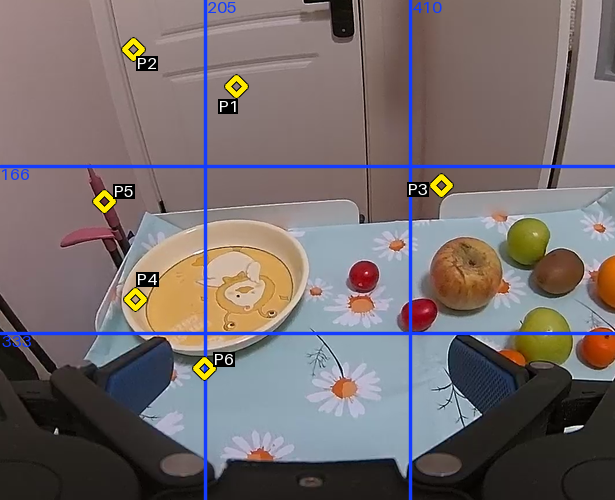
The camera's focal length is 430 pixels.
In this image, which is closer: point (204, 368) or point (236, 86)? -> point (204, 368)
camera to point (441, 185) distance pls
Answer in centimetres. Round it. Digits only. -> 123
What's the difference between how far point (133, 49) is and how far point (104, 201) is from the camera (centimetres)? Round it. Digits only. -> 56
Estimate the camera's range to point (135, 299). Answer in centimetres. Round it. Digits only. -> 45
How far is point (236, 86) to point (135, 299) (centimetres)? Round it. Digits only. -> 104
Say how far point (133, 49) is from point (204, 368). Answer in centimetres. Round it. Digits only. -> 121
